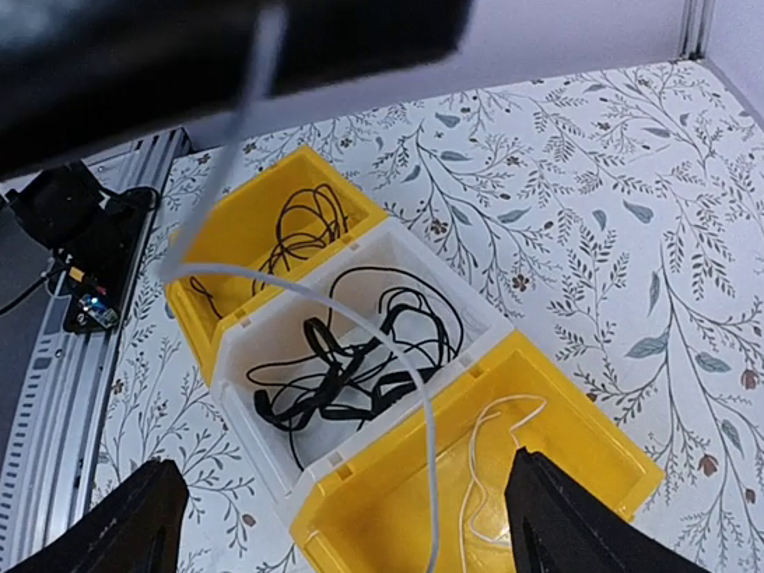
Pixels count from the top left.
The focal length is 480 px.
Could you tell me how far to the left or right the white bin at (267, 336) is from the fingers, in cm? Roughly is fine.

left 5 cm

If I want the fingers aimed exactly at the yellow bin at (360, 527), how do I shift them without going forward, in cm? Roughly is fine.

right 1 cm and down 19 cm

Along the line the hand is pointing, how far ahead of the fingertips does the yellow bin at (360, 527) lie, in cm? Roughly is fine.

10 cm

How far ahead of your fingertips is the white bin at (267, 336), counting only the way the gripper faces, in cm? Roughly is fine.

19 cm

